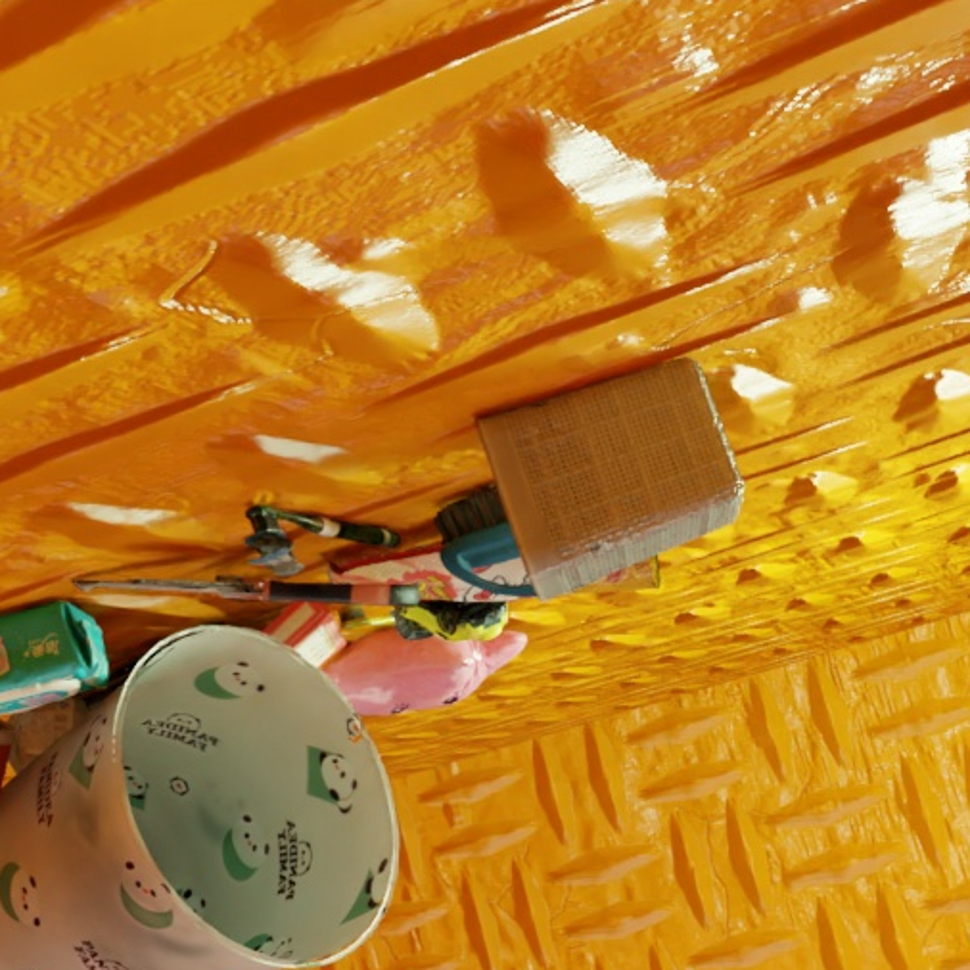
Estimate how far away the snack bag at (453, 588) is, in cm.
114.5
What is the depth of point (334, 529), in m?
1.010
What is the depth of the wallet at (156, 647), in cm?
129.4
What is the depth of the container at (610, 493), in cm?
90.0
